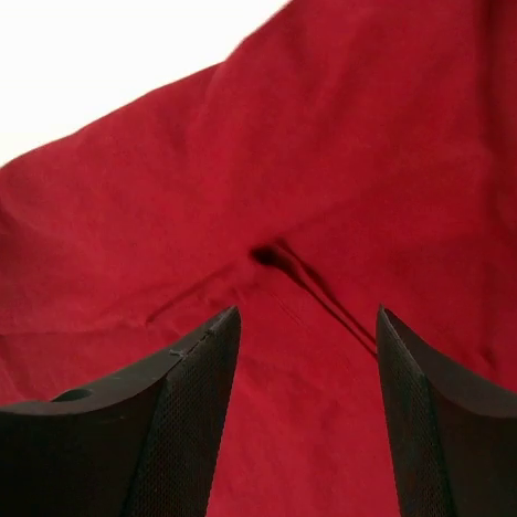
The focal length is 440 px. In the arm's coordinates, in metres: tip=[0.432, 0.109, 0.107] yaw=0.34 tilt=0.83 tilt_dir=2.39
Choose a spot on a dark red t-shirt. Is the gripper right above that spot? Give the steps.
Dark red t-shirt: at (339, 171)
Spot straight below the gripper: (383, 277)
Error right in the image ≈ -0.020 m
Error up in the image ≈ 0.053 m
Image right, in the arm's axes = (cos(yaw), sin(yaw)) = (cos(0.34), sin(0.34)) = (0.943, 0.333)
Image up, in the arm's axes = (-sin(yaw), cos(yaw)) = (-0.333, 0.943)
Move = error right × image right + error up × image up = -0.020 × (0.943, 0.333) + 0.053 × (-0.333, 0.943) = (-0.037, 0.043) m
Goal = tip + move = (0.432, 0.109) + (-0.037, 0.043) = (0.395, 0.152) m
Length of the move = √((-0.037)² + 0.043²) = 0.057 m
Lined up (within 0.02 m)? 0.057 ≥ 0.02, so no
